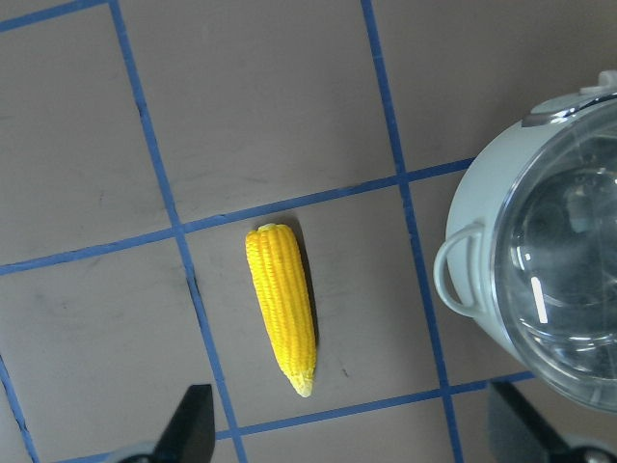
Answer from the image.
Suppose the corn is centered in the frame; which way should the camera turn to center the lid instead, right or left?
right
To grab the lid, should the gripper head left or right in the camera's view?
right
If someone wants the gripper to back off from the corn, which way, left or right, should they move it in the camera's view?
right
